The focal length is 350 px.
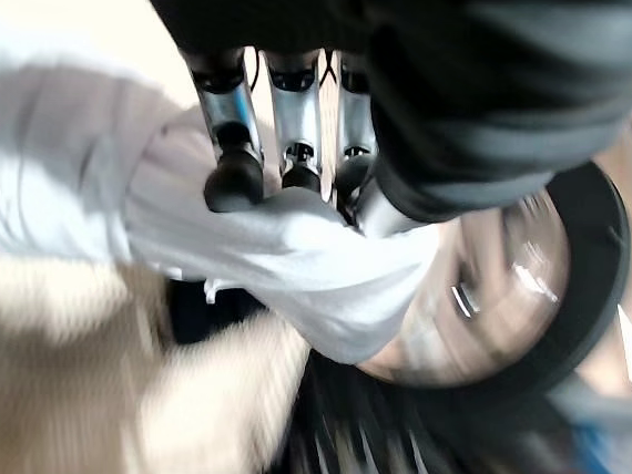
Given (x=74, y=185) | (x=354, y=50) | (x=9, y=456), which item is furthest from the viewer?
(x=9, y=456)

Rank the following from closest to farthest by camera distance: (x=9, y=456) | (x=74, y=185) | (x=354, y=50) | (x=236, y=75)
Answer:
(x=354, y=50), (x=236, y=75), (x=74, y=185), (x=9, y=456)

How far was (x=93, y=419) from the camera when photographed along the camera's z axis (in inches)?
10.58

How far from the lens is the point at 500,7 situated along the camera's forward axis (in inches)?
1.69

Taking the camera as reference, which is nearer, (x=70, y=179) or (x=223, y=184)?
(x=223, y=184)

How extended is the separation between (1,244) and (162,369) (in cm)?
18.2

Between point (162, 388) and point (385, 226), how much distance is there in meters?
0.29

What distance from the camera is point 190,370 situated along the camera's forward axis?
324mm

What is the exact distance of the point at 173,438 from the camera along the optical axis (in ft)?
0.98

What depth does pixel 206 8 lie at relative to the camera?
0.07 meters

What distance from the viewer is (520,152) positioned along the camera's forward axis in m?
0.06

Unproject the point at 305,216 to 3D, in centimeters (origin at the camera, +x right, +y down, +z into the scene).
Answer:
(-0.4, -0.7, 11.7)

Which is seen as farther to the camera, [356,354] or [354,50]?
[356,354]

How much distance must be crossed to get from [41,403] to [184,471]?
130mm

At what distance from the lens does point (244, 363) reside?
0.36 metres

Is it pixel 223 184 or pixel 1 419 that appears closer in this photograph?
pixel 223 184

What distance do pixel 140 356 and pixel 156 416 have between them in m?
0.06

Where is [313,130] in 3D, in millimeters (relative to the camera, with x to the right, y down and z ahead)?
(-1, -43, 141)

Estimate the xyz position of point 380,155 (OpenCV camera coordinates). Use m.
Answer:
(0.015, -0.018, 0.079)

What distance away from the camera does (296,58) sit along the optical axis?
11.7 cm

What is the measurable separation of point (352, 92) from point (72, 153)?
13.0 cm

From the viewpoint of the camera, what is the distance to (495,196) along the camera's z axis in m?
0.07

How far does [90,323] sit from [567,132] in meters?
0.33
